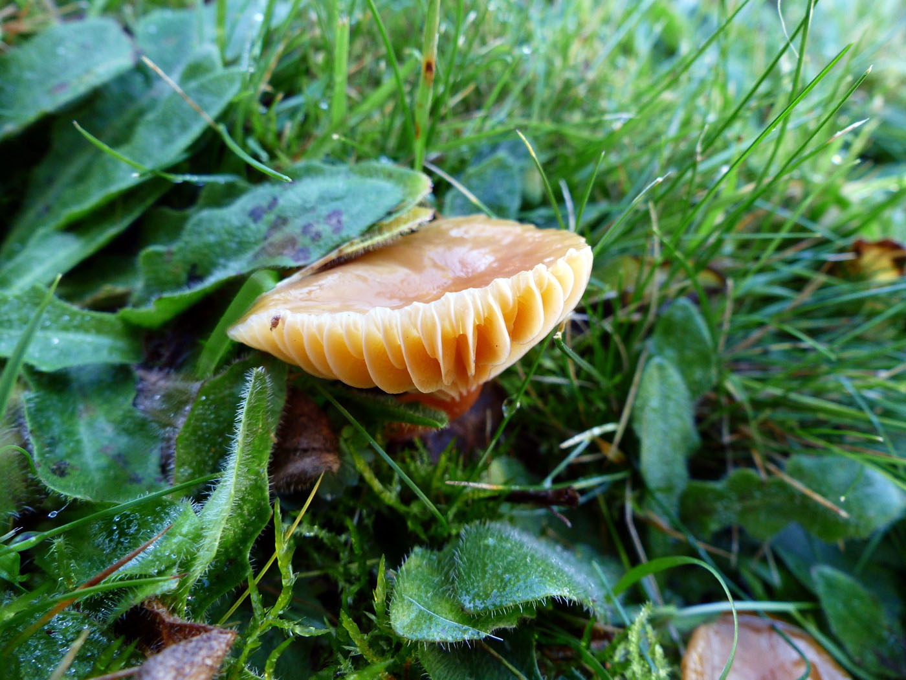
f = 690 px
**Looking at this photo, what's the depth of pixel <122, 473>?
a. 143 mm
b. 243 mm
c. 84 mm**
c.

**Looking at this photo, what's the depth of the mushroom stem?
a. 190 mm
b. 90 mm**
b.

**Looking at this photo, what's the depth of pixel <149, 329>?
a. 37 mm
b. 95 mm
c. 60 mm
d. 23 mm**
b.

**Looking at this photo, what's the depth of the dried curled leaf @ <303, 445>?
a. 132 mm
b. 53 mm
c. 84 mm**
c.

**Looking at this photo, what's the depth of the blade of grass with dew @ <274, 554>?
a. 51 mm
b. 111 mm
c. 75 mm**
c.

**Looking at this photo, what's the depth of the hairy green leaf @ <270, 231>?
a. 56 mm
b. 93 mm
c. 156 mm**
b.

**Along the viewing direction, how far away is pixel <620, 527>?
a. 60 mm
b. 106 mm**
b.

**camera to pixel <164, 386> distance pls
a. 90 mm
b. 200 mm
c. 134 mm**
a.

